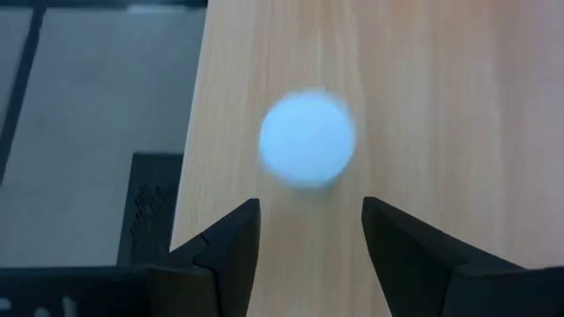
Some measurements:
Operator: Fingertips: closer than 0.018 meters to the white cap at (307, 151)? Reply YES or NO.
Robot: NO
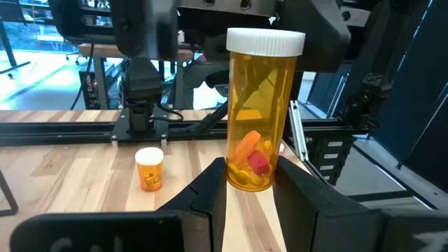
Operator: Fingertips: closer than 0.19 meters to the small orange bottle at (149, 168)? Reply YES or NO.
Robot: NO
